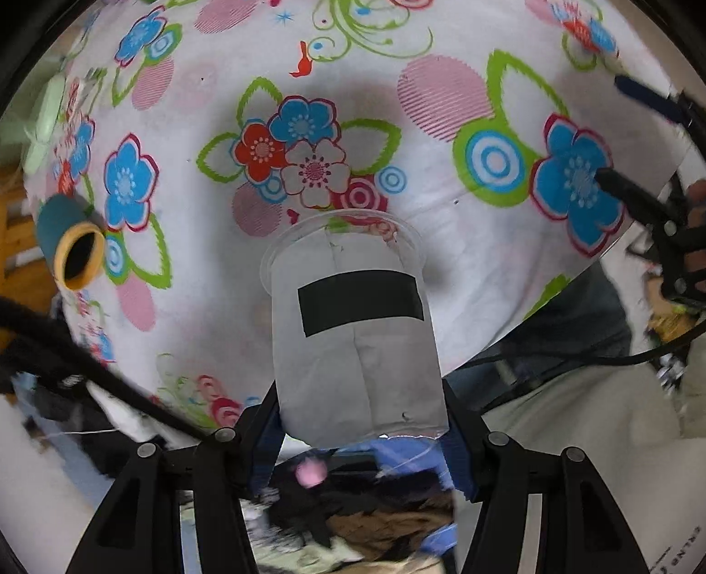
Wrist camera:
> which one is more distant the spot at pixel <423, 448> or the flowered tablecloth at <448, 182>
The spot at pixel <423, 448>.
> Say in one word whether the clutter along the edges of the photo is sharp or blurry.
Blurry
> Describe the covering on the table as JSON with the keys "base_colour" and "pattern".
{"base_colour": "white", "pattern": "flowers"}
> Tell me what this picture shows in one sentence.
A black gripper is at a pale wrapped, cup-like container with a dark rectangle on its side, above a table with a floral cloth, with a teal cylindrical object nearby and clutter around the table.
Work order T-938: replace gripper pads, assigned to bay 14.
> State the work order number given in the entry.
The work order number is T-938.
